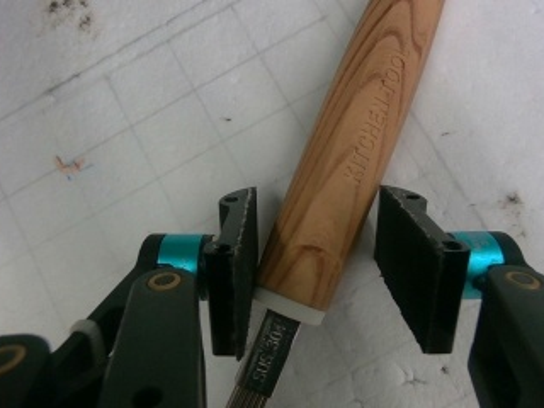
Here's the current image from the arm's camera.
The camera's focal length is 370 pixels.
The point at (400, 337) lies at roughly 10.3 cm from the camera.
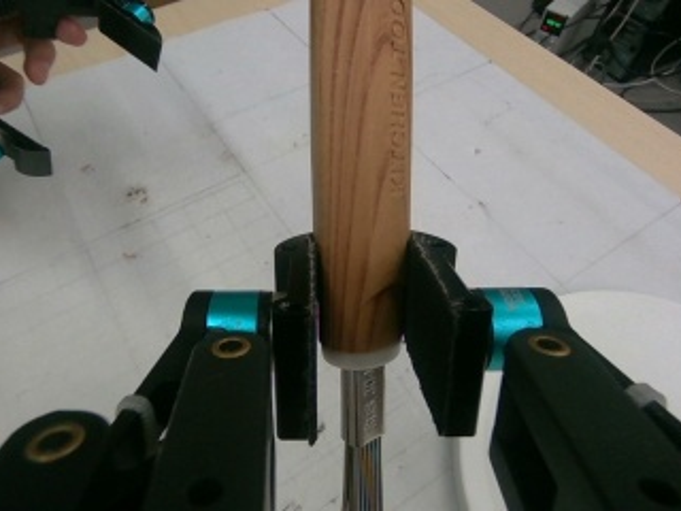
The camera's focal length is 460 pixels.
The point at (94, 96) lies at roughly 39.3 cm from the camera.
